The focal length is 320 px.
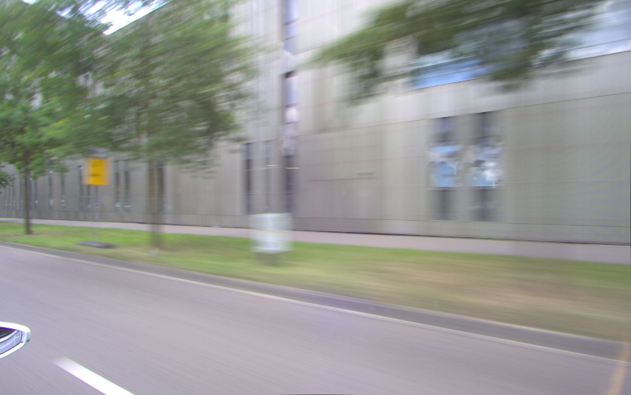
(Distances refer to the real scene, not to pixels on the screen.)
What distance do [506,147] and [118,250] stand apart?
1269 cm

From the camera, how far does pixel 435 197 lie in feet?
39.7

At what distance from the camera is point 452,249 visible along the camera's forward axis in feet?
31.0

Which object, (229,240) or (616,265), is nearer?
(616,265)

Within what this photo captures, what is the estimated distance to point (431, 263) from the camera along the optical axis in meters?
7.55

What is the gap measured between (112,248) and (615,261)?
13803mm

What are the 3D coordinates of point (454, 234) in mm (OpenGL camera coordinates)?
(5029, -1068, -11734)

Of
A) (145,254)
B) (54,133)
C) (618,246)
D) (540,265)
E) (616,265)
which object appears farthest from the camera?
(54,133)

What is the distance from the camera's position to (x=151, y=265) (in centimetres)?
760

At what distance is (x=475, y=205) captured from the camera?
11361 millimetres

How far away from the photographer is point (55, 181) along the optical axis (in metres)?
30.0

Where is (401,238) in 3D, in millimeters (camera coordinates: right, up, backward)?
(3119, -1239, -11811)

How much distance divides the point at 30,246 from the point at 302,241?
9.73 metres

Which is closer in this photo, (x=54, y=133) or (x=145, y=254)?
(x=145, y=254)

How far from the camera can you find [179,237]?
43.8 ft

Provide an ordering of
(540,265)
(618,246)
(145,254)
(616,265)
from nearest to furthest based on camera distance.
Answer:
(540,265), (616,265), (145,254), (618,246)

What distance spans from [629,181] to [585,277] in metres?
5.42

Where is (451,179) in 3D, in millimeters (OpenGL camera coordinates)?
(5047, 843, -11984)

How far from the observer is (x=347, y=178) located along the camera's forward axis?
14.0 metres

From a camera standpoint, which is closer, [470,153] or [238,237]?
[470,153]

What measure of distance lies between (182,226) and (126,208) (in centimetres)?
756

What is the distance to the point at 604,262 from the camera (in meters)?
7.30

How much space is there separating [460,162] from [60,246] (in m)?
13.9
